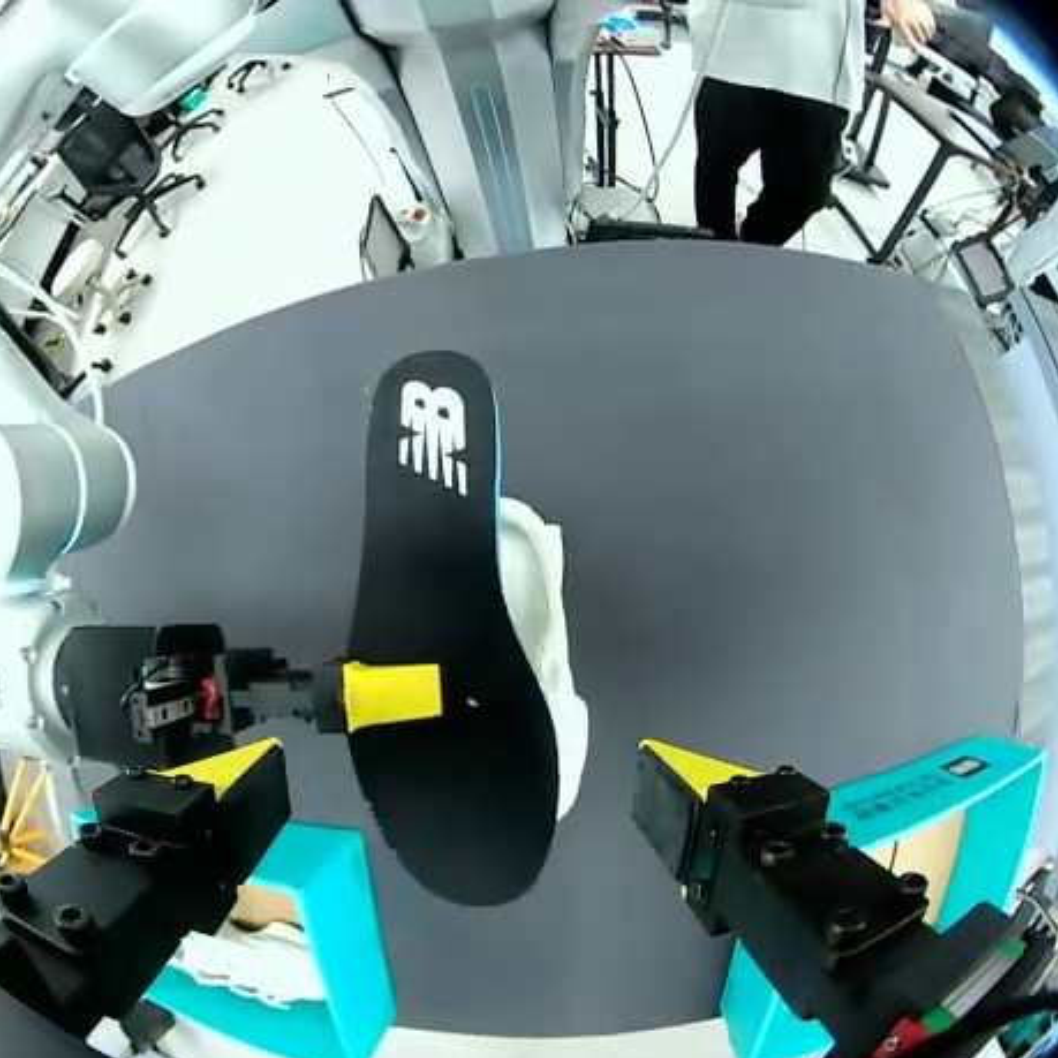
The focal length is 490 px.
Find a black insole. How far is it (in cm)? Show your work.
Pixel: (457, 784)
Opposite edges: (349, 648), (507, 620)
Size in pixels = sqrt((507 - 349)^2 + (648 - 620)^2) = 160 px
Real size ≈ 6.7 cm
Distance = focal length * real size / size in pixels = 490 * 6.7 / 160 = 20.5 cm
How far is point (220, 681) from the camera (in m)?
0.18
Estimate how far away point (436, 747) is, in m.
0.19
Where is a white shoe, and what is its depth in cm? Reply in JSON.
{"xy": [529, 542], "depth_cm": 38.1}
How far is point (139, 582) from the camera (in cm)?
56.7
